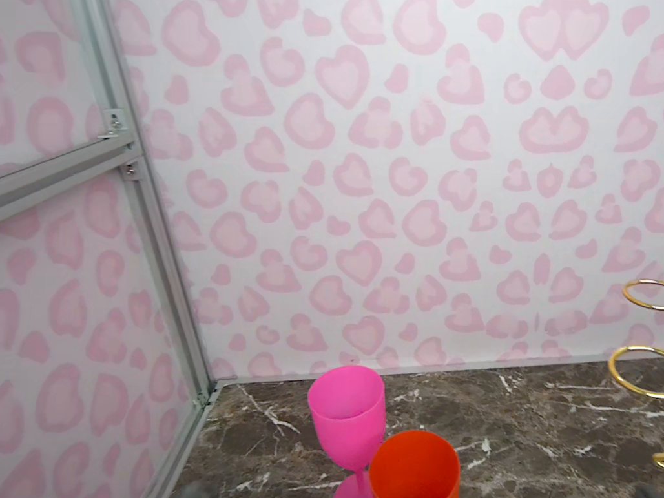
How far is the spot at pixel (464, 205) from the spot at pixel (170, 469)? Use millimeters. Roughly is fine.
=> 560
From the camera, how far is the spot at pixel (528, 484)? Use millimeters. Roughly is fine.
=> 511
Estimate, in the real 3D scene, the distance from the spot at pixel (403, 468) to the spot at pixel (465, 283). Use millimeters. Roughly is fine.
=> 361
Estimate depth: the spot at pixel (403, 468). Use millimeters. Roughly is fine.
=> 408
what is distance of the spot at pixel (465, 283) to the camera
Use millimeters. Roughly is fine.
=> 700
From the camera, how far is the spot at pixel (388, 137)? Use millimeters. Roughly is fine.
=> 632
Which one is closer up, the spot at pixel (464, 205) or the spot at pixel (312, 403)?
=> spot at pixel (312, 403)
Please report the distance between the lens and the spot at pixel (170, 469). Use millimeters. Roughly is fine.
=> 667
